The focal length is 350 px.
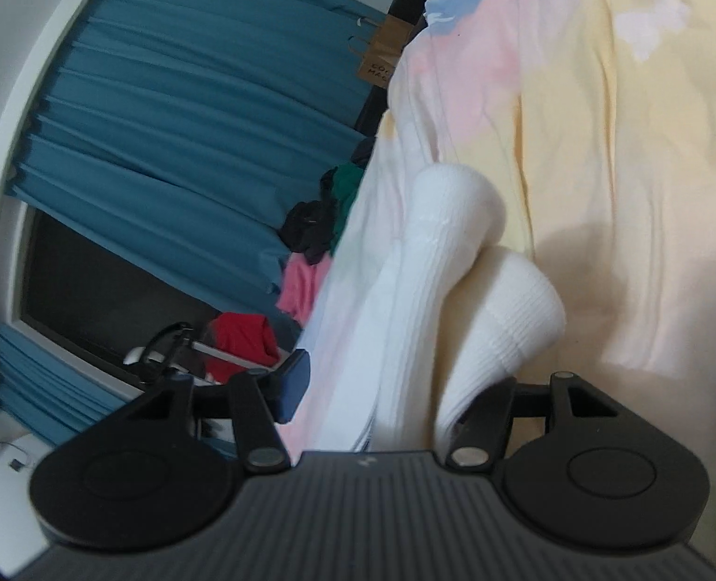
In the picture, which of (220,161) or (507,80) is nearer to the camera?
(507,80)

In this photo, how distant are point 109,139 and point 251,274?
101.1 cm

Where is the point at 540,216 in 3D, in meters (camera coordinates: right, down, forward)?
(0.093, -0.038, 0.160)

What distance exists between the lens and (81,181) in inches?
49.58

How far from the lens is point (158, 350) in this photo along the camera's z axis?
1.136m

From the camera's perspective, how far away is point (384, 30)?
3.493 feet

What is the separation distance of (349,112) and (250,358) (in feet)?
3.736

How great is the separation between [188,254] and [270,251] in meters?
0.388

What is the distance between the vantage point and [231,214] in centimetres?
145.7

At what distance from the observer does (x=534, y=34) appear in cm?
18.2

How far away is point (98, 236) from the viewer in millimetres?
1316

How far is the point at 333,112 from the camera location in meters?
1.425

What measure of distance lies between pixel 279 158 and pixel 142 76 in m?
0.868

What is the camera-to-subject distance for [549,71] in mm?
165

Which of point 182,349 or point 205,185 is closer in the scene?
point 182,349

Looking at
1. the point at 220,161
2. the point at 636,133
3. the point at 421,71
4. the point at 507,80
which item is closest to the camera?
the point at 636,133

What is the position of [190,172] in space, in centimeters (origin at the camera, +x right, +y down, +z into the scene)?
(-76.2, -52.5, 139.3)
